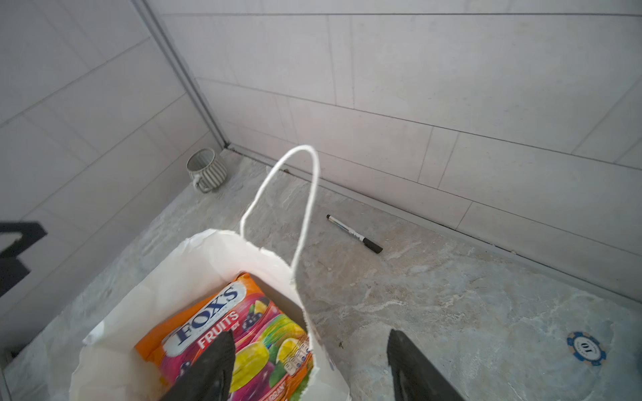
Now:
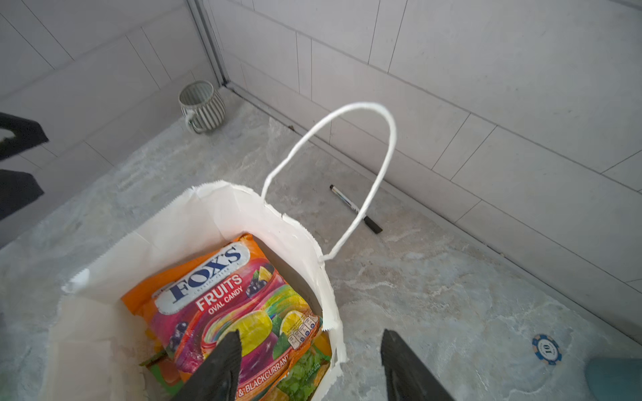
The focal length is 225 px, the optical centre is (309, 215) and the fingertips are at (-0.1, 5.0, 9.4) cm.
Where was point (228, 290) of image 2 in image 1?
[226, 326]
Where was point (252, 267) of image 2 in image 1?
[248, 302]
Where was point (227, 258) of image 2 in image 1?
[225, 297]
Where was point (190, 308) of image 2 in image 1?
[192, 348]
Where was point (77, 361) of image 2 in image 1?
out of view
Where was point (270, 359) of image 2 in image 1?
[267, 387]
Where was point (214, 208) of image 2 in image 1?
[209, 253]
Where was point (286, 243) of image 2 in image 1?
[274, 274]
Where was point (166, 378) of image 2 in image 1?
out of view
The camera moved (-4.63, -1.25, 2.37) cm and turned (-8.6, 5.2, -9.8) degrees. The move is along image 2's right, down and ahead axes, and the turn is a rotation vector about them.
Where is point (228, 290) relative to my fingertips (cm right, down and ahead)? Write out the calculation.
Match in image 1: (226, 326)
Lens distortion: small
With the camera's turn undone = (226, 326) rotated by (8.6, -5.2, 9.8) degrees = (193, 274)
Shift in x = 193 - 228 = -35 px
Pixels from centre = 193 - 309 = -116 px
Depth = (focal length · move right - pixels from centre · move ahead) / shift = (225 · (-4.63) - (-116) · 2.37) / (-35) = (-1041.75 - (-274.92)) / (-35) = -766.83 / (-35) = 21.9 cm
Right of the camera ≈ -7.8 cm
Down from the camera ≈ 6.8 cm
From the fingertips = (right, down, depth) - fingertips = (-7.8, 6.8, 21.9) - (-0.1, 5.0, 9.4) = (-7.7, 1.8, 12.5) cm
Would the fingertips close on that exact spot? no
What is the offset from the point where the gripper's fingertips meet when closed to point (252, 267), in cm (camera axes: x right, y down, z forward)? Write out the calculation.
Match in image 1: (248, 302)
Lens distortion: small
With the camera's turn undone = (248, 302) rotated by (8.6, -5.2, 9.8) degrees = (218, 254)
Shift in x = 218 - 252 = -34 px
Pixels from centre = 218 - 309 = -91 px
Depth = (focal length · move right - pixels from centre · move ahead) / shift = (225 · (-4.63) - (-91) · 2.37) / (-34) = (-1041.75 - (-215.67)) / (-34) = -826.08 / (-34) = 24.3 cm
Right of the camera ≈ -6.1 cm
Down from the camera ≈ 5.2 cm
From the fingertips = (right, down, depth) - fingertips = (-6.1, 5.2, 24.3) - (-0.1, 5.0, 9.4) = (-6.0, 0.2, 14.9) cm
Would the fingertips close on that exact spot? no
